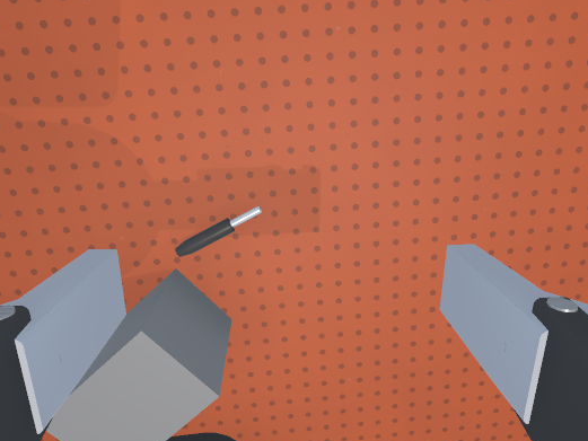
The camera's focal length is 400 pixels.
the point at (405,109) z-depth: 20.4 cm.
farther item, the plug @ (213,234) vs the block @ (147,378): The plug.
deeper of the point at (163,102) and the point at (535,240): The point at (535,240).
